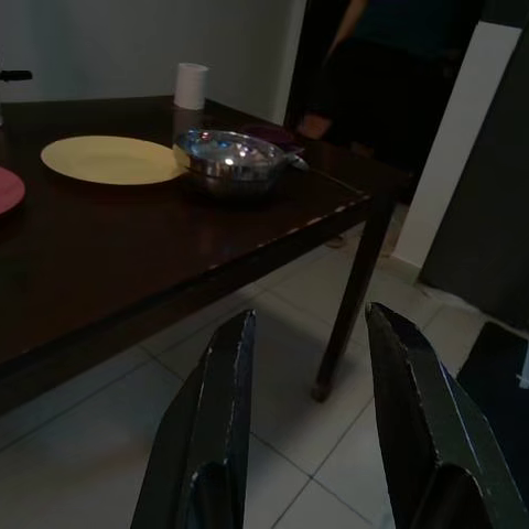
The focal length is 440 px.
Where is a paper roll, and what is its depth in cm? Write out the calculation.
Pixel: (190, 96)
Edge pixels: (175, 84), (204, 87)
Size in pixels = √((204 − 175)² + (87 − 84)²) = 29 px
True size ≈ 6.8 cm
Distance = focal length × true size ÷ size in pixels = 440 × 6.8 ÷ 29 = 103.2 cm
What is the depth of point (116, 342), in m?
0.407
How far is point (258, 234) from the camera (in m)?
0.558
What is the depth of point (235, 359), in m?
0.085
